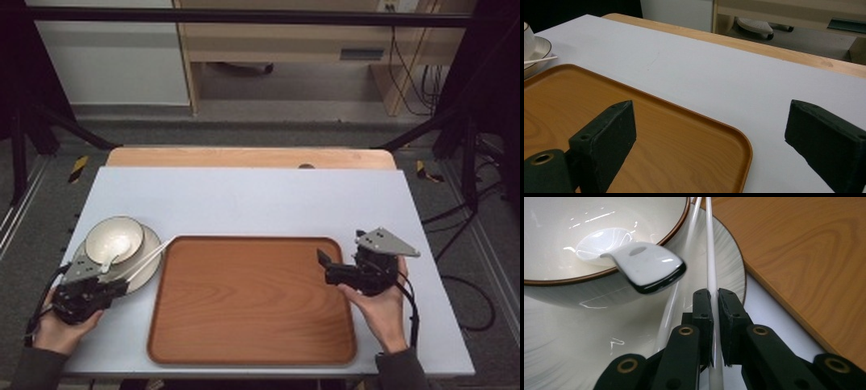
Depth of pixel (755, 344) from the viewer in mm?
That's 63 mm.
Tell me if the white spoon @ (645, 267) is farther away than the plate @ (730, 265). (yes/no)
no
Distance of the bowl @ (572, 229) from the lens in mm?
It's 129 mm away.
